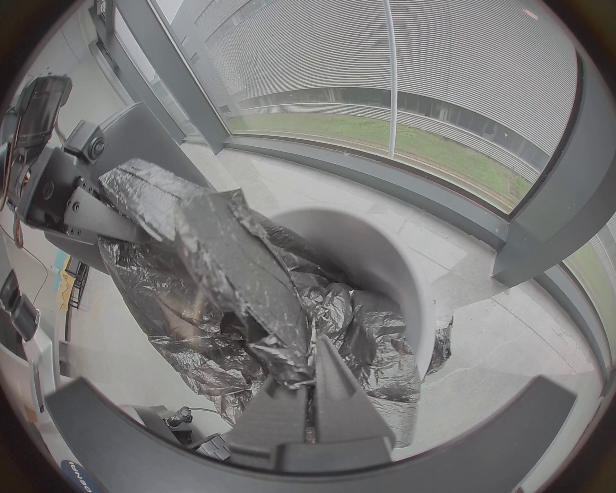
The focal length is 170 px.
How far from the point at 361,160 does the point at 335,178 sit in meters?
0.099

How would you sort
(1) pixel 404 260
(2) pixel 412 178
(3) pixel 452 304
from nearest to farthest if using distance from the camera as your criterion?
(1) pixel 404 260, (3) pixel 452 304, (2) pixel 412 178

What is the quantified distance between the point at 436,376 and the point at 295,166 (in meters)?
0.741

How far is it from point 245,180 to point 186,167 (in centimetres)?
40.3

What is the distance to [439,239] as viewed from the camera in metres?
0.335

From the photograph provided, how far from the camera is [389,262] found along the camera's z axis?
0.488 ft

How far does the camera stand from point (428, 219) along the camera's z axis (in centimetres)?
36.4

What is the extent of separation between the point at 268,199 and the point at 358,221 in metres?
0.461

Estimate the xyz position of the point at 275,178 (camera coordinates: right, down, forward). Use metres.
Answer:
(-0.123, -0.265, 0.597)

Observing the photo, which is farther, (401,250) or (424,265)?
(424,265)

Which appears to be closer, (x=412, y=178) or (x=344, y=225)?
(x=344, y=225)

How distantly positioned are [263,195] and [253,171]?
0.637 ft

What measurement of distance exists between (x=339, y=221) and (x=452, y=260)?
1.091 ft

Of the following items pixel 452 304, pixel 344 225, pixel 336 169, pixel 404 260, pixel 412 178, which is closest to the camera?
pixel 404 260

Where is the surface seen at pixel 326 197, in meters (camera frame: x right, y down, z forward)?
(0.056, -0.149, 0.482)

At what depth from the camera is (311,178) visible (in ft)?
1.775

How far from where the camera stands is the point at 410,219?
0.379 meters

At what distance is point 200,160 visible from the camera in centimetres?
99.0

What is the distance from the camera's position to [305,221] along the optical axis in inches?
7.41

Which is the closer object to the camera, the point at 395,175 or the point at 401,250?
the point at 401,250

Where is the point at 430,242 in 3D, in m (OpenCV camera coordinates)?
(0.290, -0.013, 0.340)

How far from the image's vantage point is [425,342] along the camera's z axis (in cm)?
9.6

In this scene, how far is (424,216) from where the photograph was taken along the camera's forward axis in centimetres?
37.1
